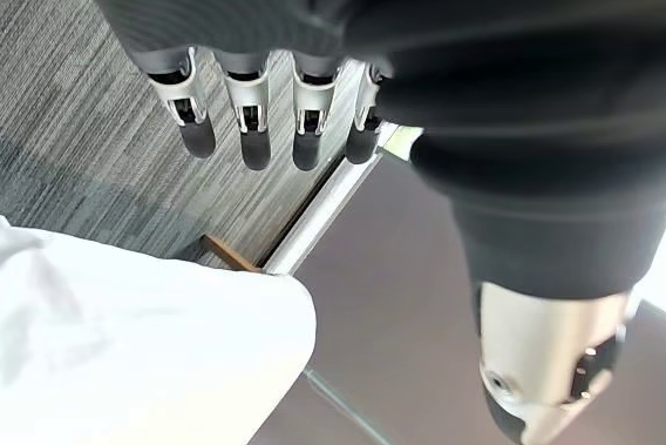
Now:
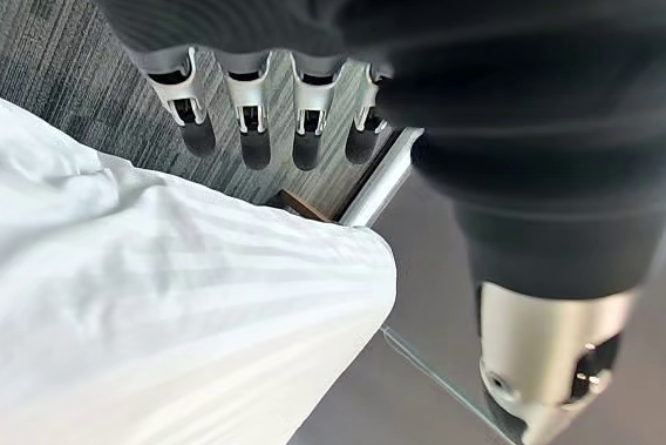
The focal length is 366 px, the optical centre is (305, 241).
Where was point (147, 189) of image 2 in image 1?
[15, 254]
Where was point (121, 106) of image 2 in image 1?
[16, 147]
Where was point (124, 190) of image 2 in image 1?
out of view
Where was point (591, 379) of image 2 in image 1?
on the gripper
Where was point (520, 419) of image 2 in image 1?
on the gripper
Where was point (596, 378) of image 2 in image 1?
on the gripper
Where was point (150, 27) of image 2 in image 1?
on the gripper
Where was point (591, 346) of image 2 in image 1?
on the gripper
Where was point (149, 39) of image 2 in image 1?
on the gripper
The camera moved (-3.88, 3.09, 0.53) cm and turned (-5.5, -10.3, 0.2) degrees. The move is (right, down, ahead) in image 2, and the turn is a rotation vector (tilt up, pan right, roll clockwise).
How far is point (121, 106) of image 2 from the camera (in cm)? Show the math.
In image 1: (16, 147)
Lens distortion: small
Without the rotation = (16, 147) rotated by (5.5, 10.3, -0.2) degrees = (104, 122)
Disparity in x = 104 - 121 = -17 px
Pixels from centre = 104 - 305 = -201 px
Depth = (focal length * move right - pixels from centre * move ahead) / disparity = (366 * (-3.88) - (-201) * 0.53) / (-17) = (-1420.08 - (-106.53)) / (-17) = -1313.55 / (-17) = 77.3 cm
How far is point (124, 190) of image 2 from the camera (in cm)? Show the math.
In image 1: out of view, so can't triangulate
Estimated depth ≈ 35.1 cm
